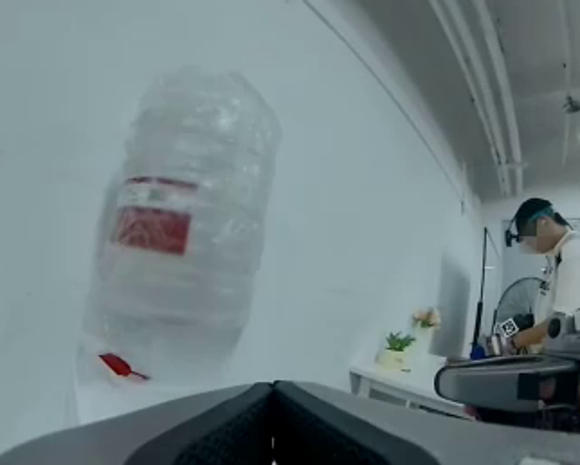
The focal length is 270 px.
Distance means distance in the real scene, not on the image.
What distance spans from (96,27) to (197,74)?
1.194ft

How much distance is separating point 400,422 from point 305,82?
1.045 m

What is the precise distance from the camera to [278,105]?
2.694ft

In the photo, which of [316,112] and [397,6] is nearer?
[316,112]

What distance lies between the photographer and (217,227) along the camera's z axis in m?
0.370

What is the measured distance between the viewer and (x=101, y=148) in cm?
46.6

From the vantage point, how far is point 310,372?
34.98 inches

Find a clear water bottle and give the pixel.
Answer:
[181,213]

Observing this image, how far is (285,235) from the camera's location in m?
0.821

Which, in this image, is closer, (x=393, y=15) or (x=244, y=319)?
(x=244, y=319)

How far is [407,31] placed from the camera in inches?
70.98

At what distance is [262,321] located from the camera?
742 mm

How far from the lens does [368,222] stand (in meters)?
1.180

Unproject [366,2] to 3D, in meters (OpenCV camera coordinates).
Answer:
(0.495, -1.438, 1.392)

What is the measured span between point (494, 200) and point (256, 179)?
4361 mm

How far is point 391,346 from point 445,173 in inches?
67.74

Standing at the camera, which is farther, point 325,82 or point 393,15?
point 393,15

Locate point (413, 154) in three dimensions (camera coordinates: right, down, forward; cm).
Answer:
(79.0, -50.3, 163.6)
